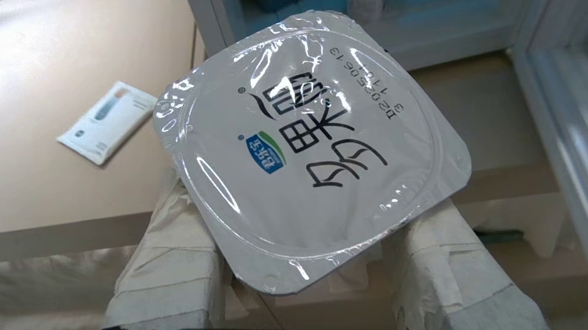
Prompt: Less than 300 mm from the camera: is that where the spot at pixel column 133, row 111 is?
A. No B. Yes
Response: A

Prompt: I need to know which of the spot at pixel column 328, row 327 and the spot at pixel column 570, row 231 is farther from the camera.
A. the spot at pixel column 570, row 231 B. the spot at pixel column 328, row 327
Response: B

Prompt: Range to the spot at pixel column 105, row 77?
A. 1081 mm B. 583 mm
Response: B

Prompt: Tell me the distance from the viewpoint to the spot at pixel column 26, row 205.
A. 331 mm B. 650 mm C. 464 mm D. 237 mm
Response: C

